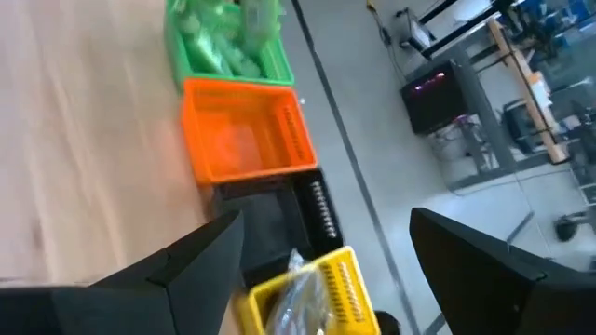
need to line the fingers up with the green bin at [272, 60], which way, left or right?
Left
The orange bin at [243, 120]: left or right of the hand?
Left
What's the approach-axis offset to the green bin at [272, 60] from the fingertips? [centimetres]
34.7cm
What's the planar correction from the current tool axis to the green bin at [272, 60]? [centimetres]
5.6cm to the left, 4.7cm up
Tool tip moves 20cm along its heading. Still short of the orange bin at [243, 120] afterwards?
Yes
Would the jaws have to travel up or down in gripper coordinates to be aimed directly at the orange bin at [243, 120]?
Down
